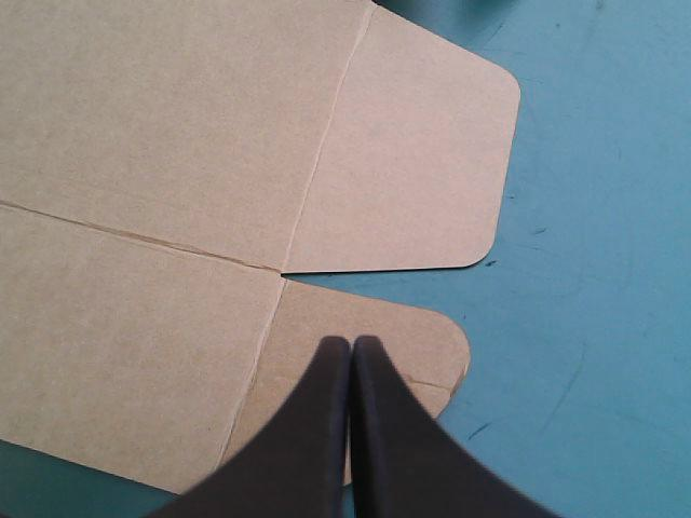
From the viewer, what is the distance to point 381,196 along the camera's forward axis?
0.278 m

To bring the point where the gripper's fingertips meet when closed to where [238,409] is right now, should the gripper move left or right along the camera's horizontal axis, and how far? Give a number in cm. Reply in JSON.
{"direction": "left", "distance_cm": 4.7}

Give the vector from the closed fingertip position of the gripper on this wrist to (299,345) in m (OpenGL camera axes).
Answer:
(-0.022, -0.018, -0.119)

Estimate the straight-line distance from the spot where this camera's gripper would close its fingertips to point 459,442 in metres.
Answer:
0.126

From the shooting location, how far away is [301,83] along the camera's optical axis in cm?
31.1

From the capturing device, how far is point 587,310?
0.827 ft

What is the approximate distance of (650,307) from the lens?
0.253 m

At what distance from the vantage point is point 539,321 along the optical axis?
9.80 inches

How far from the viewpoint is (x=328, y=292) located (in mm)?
253

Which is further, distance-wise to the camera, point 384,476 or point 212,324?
point 212,324

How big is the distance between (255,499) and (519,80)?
30.4 cm

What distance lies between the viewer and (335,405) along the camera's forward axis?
0.088m

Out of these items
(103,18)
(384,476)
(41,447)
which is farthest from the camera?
(103,18)

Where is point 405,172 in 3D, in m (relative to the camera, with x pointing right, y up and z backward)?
(0.033, 0.033, -0.285)

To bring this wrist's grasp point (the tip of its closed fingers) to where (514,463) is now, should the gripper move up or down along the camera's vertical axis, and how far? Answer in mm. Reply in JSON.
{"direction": "down", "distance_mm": 62}

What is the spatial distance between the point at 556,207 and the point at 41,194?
0.263 metres

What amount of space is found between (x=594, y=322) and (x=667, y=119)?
13.9 centimetres

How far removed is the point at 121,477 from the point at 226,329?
0.070 meters

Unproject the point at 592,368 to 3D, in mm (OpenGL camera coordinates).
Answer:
(110, -60, -239)

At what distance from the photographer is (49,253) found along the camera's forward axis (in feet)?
0.848

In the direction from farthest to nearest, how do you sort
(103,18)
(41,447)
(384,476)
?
(103,18) → (41,447) → (384,476)

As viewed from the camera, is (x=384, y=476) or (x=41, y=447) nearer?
(x=384, y=476)

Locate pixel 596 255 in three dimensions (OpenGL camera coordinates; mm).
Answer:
(124, -10, -265)

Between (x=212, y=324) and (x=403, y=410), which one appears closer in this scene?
(x=403, y=410)

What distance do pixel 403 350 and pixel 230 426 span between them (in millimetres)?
81

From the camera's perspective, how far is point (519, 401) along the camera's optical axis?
233 millimetres

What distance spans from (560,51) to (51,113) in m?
0.299
